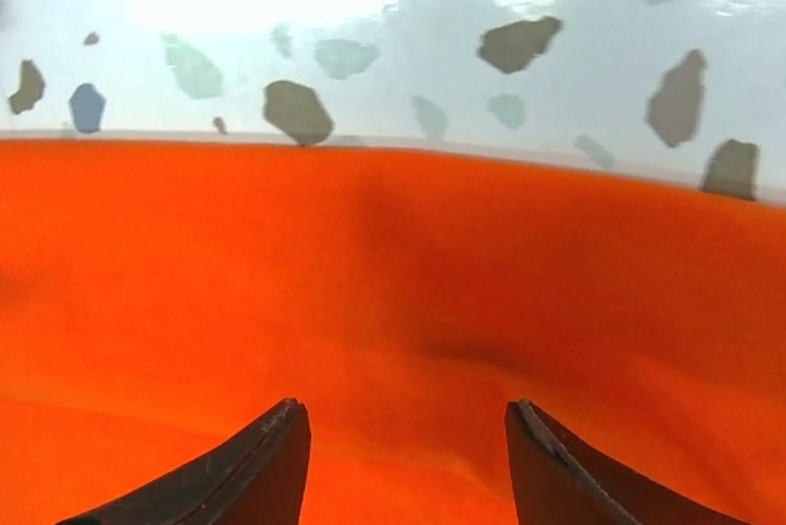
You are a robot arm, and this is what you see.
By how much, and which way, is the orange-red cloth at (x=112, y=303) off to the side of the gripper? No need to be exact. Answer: Left: 4in
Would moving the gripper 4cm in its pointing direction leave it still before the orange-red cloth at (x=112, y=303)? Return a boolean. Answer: True
